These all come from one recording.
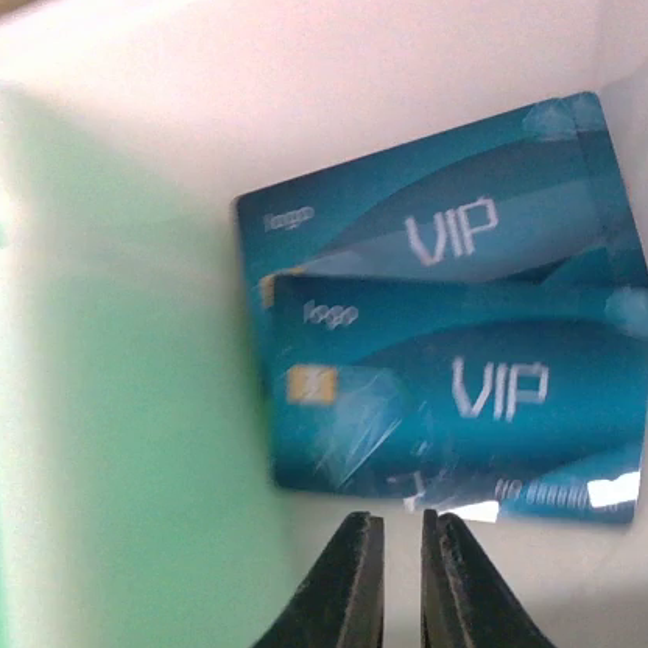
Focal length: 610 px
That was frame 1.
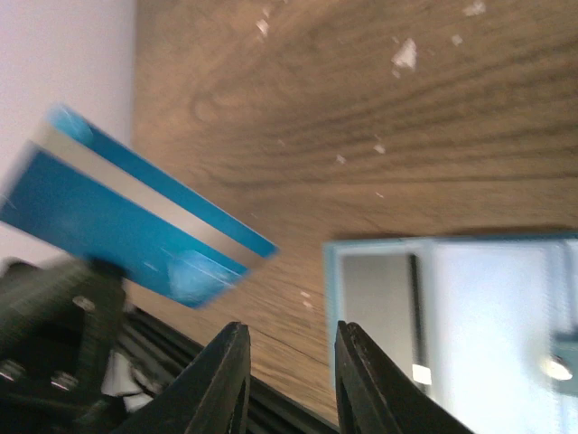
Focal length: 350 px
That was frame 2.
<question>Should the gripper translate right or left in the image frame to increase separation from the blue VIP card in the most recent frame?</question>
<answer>Right</answer>
